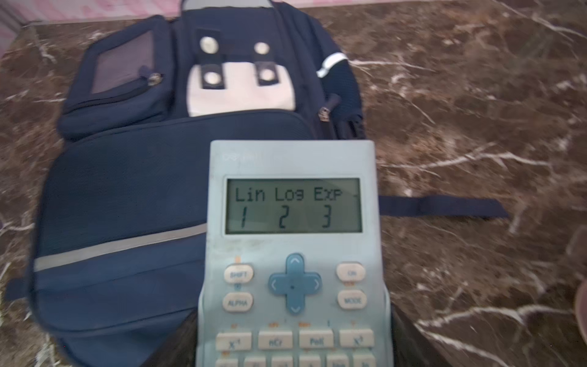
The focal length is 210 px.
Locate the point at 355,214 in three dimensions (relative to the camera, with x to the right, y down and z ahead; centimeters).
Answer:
(2.7, 1.2, 8.8)

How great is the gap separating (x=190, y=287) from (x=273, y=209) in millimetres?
107

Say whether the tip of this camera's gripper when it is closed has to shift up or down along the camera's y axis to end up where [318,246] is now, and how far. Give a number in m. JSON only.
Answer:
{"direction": "up", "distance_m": 0.026}

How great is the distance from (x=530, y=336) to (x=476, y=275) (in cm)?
6.4

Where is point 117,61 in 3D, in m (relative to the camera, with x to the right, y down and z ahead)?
(-0.216, -0.143, 0.255)

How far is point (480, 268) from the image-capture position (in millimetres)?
226

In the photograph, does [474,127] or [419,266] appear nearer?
[419,266]

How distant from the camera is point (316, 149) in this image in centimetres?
9.2

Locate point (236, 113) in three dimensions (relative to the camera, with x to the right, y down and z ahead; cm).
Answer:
(-5.6, -6.7, 20.9)

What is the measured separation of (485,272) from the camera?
0.22m

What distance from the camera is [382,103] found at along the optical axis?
12.11 inches

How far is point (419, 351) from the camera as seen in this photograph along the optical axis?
70mm

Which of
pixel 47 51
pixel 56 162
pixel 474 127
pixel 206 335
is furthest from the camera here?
pixel 47 51

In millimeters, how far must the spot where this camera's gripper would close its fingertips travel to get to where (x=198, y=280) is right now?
89

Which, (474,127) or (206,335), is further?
(474,127)

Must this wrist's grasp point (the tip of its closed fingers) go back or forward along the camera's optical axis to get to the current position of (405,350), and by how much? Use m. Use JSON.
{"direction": "back", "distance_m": 0.019}

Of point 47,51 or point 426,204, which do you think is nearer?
point 426,204

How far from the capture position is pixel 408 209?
25.4 centimetres

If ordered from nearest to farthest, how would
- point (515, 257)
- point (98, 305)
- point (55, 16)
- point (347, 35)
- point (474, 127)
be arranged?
point (98, 305)
point (515, 257)
point (474, 127)
point (347, 35)
point (55, 16)

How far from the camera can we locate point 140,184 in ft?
0.58

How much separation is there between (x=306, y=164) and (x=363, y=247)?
0.133 feet

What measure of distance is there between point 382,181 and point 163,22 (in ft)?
1.12

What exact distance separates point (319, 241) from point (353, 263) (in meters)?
0.02

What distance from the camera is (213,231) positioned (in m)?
0.09

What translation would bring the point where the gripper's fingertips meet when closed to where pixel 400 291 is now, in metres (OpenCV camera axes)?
(0.122, 0.061, 0.132)

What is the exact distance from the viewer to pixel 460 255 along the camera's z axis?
0.762ft

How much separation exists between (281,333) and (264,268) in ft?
0.08
